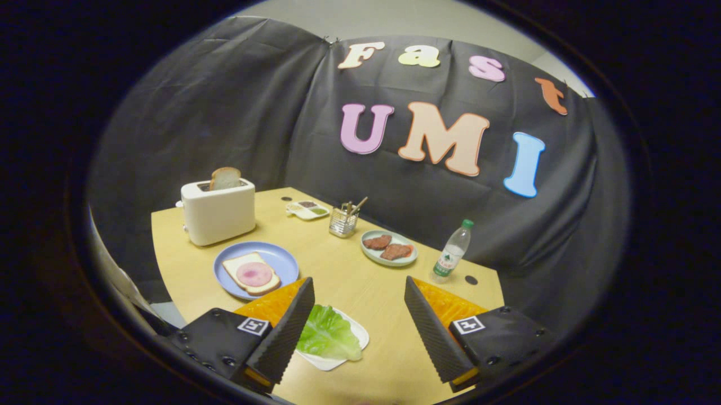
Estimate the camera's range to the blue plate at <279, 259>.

42.1cm

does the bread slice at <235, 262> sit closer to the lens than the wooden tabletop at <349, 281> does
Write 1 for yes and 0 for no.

1

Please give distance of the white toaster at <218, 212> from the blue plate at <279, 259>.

21.2cm

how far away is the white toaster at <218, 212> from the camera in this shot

36.1cm

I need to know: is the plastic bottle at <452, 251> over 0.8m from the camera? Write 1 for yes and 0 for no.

0

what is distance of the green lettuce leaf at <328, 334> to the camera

25.4cm

